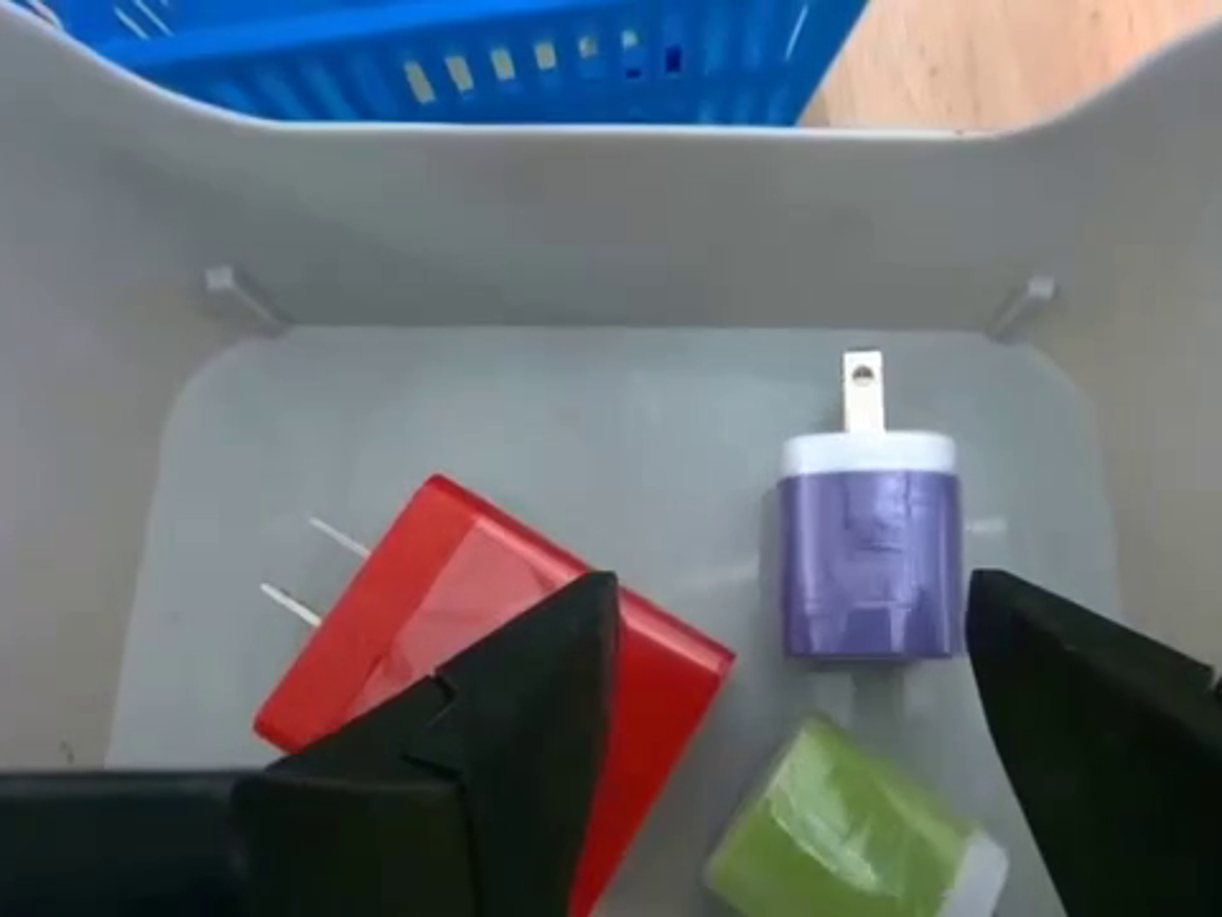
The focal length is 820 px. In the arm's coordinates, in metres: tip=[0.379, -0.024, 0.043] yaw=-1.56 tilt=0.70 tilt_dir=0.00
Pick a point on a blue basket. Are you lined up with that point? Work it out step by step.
Blue basket: at (665, 62)
Going straight down, the gripper lands at: (780, 619)
Error right in the image ~ -0.018 m
Error up in the image ~ 0.087 m
Image right, in the arm's axes = (cos(yaw), sin(yaw)) = (cos(-1.56), sin(-1.56)) = (0.011, -1.000)
Image up, in the arm's axes = (-sin(yaw), cos(yaw)) = (1.000, 0.011)
Move = error right * image right + error up * image up = -0.018 * (0.011, -1.000) + 0.087 * (1.000, 0.011) = (0.087, 0.019) m
Goal = tip + move = (0.379, -0.024) + (0.087, 0.019) = (0.466, -0.005) m
Distance to move = sqrt(0.087**2 + 0.019**2) = 0.089 m
Lined up (within 0.02 m)? 0.089 >= 0.02, so no
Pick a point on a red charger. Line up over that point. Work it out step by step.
Red charger: at (462, 569)
Going straight down, the gripper lands at: (780, 619)
Error right in the image ~ -0.046 m
Error up in the image ~ 0.005 m
Image right, in the arm's axes = (cos(yaw), sin(yaw)) = (cos(-1.56), sin(-1.56)) = (0.011, -1.000)
Image up, in the arm's axes = (-sin(yaw), cos(yaw)) = (1.000, 0.011)
Move = error right * image right + error up * image up = -0.046 * (0.011, -1.000) + 0.005 * (1.000, 0.011) = (0.004, 0.046) m
Goal = tip + move = (0.379, -0.024) + (0.004, 0.046) = (0.383, 0.022) m
Distance to move = sqrt(0.004**2 + 0.046**2) = 0.046 m
Already lined up (within 0.02 m)? 0.046 >= 0.02, so no
